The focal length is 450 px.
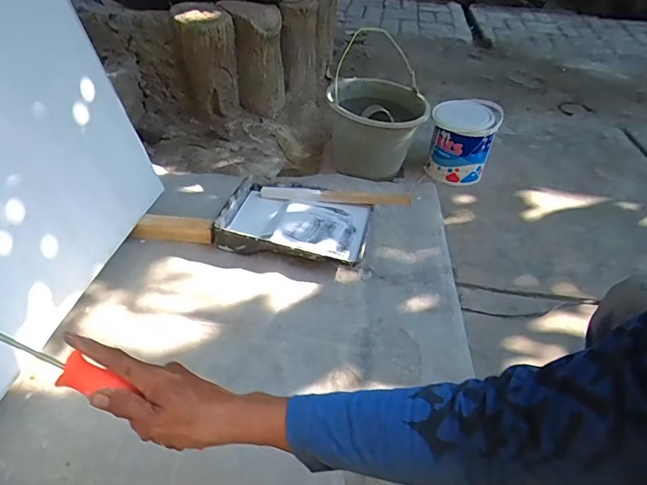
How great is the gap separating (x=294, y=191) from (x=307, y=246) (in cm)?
23.1

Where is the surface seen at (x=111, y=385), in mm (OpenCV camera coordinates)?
(-202, 136, 434)

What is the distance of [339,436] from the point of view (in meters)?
0.406

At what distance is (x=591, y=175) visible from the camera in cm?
148.0

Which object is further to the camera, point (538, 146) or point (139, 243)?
point (538, 146)

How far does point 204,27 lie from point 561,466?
1.418 meters

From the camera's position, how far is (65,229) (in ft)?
2.865

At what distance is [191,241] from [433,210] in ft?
2.098

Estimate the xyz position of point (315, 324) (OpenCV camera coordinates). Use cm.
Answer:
(-1.6, 16.7, 92.4)

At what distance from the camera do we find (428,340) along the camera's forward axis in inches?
36.17

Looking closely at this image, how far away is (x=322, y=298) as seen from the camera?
0.980 meters

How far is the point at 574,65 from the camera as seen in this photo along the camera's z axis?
2.431m

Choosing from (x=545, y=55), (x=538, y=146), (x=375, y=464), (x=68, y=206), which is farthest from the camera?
(x=545, y=55)

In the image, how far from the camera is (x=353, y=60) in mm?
2189

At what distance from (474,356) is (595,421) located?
0.616 meters

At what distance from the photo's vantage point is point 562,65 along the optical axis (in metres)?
2.409

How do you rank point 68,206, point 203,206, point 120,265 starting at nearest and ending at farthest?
point 68,206, point 120,265, point 203,206

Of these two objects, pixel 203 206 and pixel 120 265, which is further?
pixel 203 206

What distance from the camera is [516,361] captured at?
89.4cm

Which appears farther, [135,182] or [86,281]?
[135,182]

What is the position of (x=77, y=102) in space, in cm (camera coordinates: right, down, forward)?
(-50.2, -28.6, 92.7)

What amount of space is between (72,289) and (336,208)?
63.1 centimetres

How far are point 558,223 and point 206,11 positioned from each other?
1.220 m
